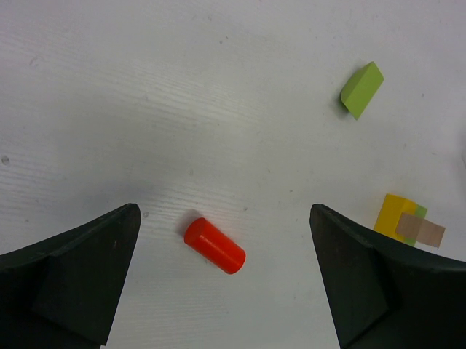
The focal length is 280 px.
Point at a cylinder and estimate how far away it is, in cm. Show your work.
Position in the image: (214, 245)
Edge pixels: (188, 225), (242, 267)
Size in the image = √((242 - 188)² + (267 - 225)²) = 68 px
Real size ≈ 5.5 cm
Depth = focal length × real size / size in the image = 280 × 5.5 / 68 = 22.6 cm
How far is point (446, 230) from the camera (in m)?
0.414
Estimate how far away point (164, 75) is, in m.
0.200
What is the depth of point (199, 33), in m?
0.206
